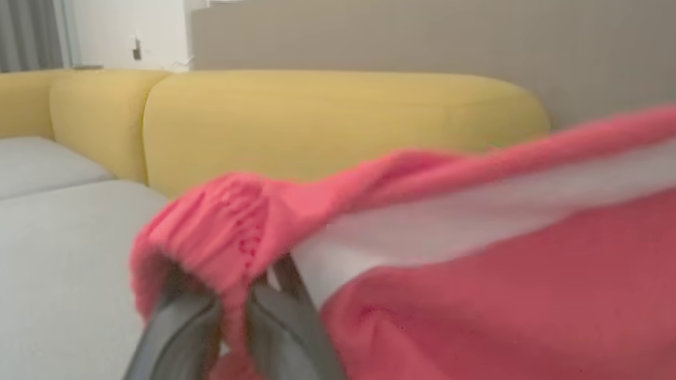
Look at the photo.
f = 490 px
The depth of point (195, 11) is 172.2 cm.
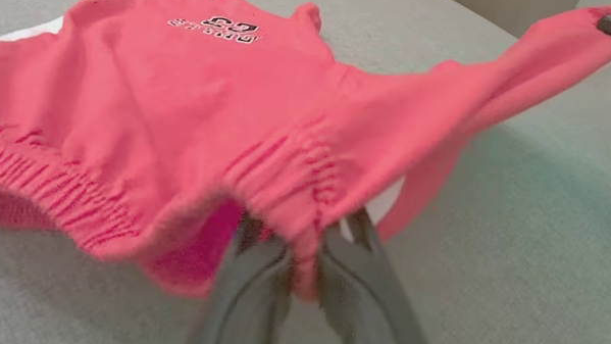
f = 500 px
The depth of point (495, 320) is 25.4 cm.
